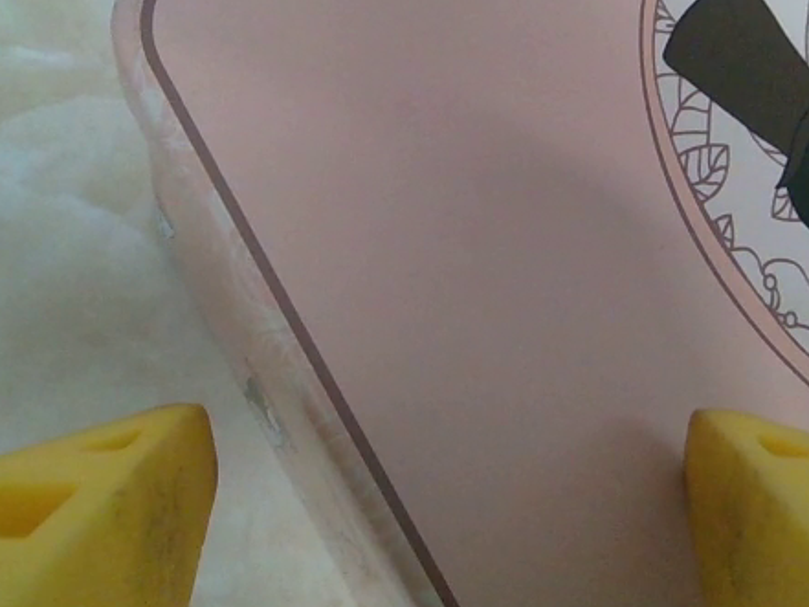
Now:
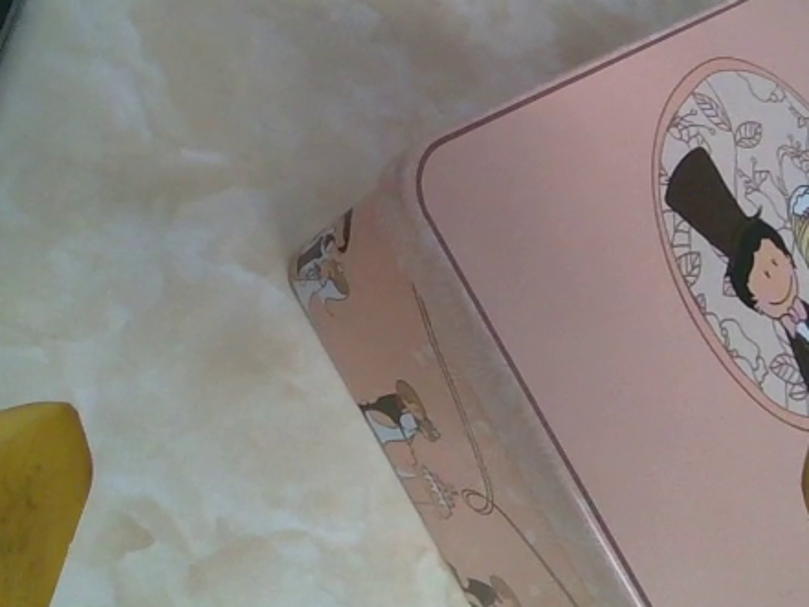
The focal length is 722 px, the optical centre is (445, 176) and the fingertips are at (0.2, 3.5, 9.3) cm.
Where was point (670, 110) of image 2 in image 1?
out of view
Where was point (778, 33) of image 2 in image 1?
out of view
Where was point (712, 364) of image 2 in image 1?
[744, 337]
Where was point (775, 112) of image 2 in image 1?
out of view
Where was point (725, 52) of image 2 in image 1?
out of view
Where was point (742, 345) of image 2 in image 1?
[806, 306]
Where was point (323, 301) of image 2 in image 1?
[171, 243]
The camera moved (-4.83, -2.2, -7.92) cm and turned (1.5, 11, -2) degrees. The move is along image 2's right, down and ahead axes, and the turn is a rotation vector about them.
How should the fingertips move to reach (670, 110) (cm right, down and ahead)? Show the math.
Same point in image 1: out of view, so can't triangulate
Depth ~ 21.5 cm
Right of the camera = (x - centre x) * depth / focal length = (670 - 445) * 21.5 / 722 = 6.7 cm
Down from the camera = (y - centre y) * depth / focal length = (110 - 176) * 21.5 / 722 = -2.0 cm
From the fingertips = (right, down, depth) - fingertips = (6.7, -2.0, 21.5) - (0.2, 3.5, 9.3) = (6.5, -5.5, 12.2) cm
Is that point where the fingertips would close? no
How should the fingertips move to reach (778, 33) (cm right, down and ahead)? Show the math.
Same point in image 1: out of view, so can't triangulate
Depth ~ 26.2 cm
Right of the camera = (x - centre x) * depth / focal length = (778 - 445) * 26.2 / 722 = 12.1 cm
Down from the camera = (y - centre y) * depth / focal length = (33 - 176) * 26.2 / 722 = -5.2 cm
From the fingertips = (right, down, depth) - fingertips = (12.1, -5.2, 26.2) - (0.2, 3.5, 9.3) = (11.9, -8.7, 16.9) cm
Is that point where the fingertips would close? no
